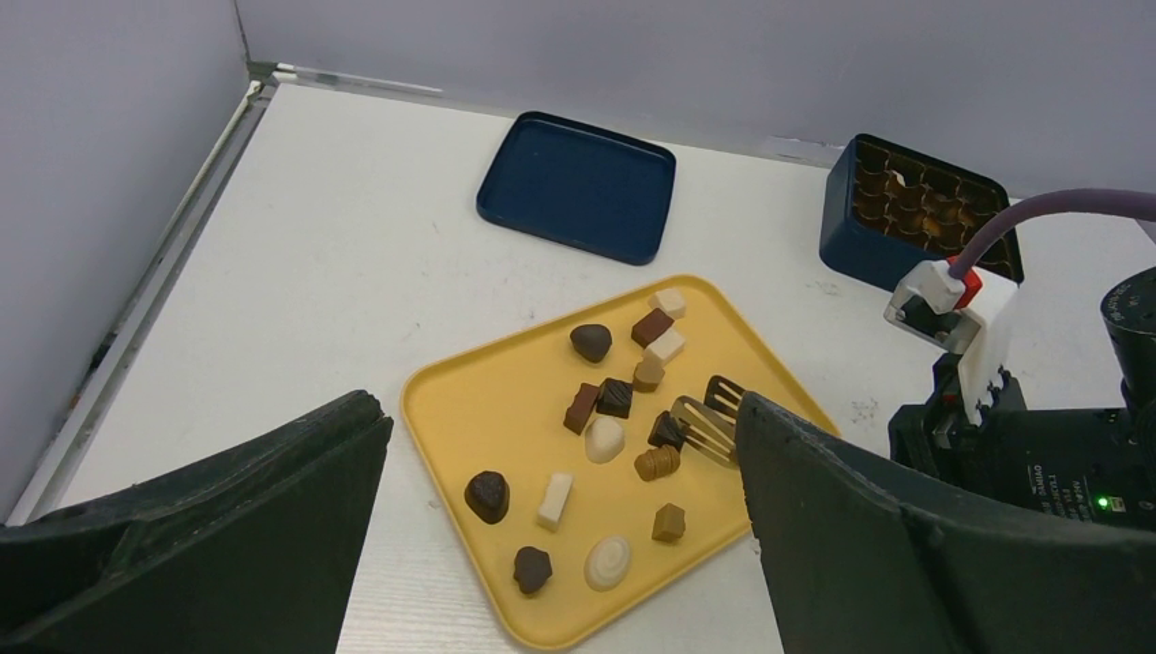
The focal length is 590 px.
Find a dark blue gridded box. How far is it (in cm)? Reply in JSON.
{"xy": [908, 205], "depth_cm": 65.5}
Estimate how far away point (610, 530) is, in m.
0.41
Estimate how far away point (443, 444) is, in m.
0.43
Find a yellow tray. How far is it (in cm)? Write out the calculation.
Pixel: (487, 398)
Edge pixels: (568, 316), (688, 568)
Apparent size = √((688 − 568)² + (568 − 316)²) = 279 px
Physical size ≈ 22.2 cm
Depth = focal length × physical size ÷ apparent size = 590 × 22.2 ÷ 279 = 46.9 cm
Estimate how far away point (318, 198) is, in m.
0.55
